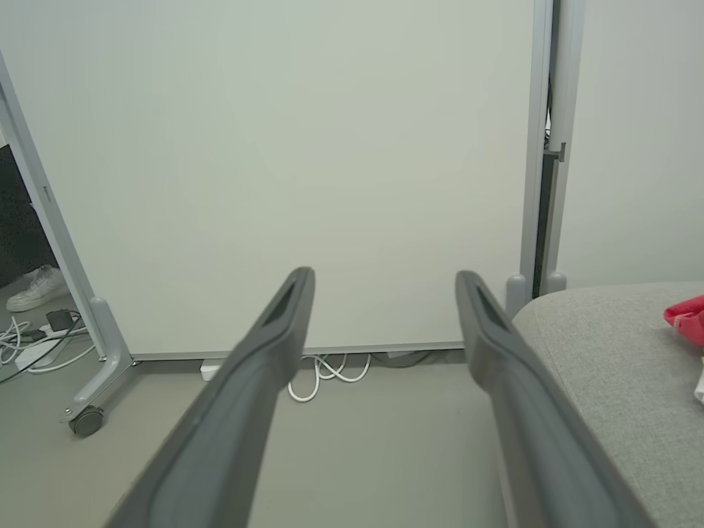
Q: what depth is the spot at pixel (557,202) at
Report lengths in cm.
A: ~65.2 cm
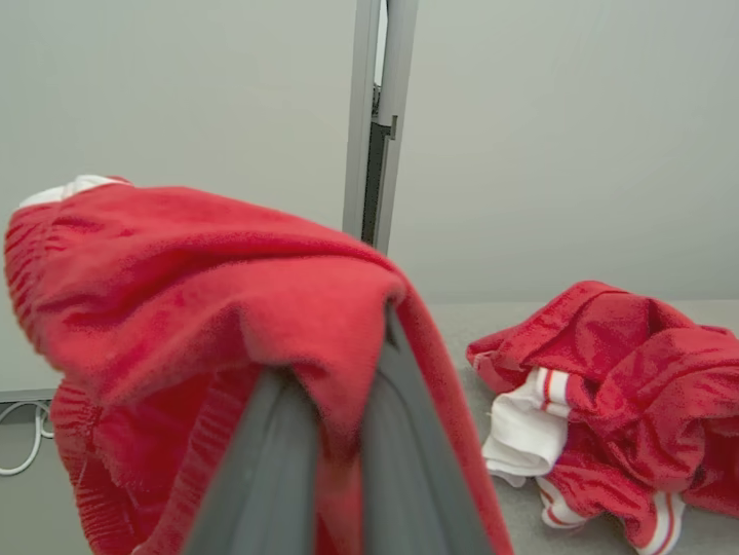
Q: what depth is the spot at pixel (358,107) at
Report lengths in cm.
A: ~67.3 cm
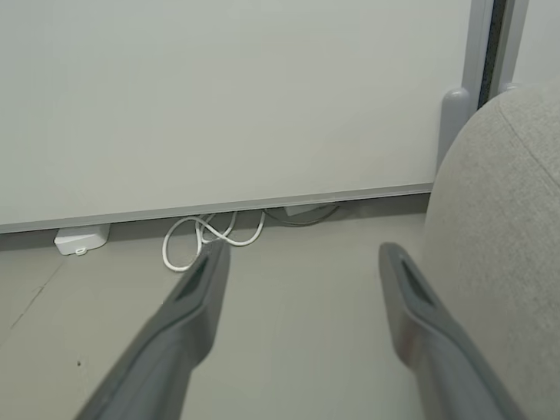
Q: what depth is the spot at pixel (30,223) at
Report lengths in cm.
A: ~76.7 cm
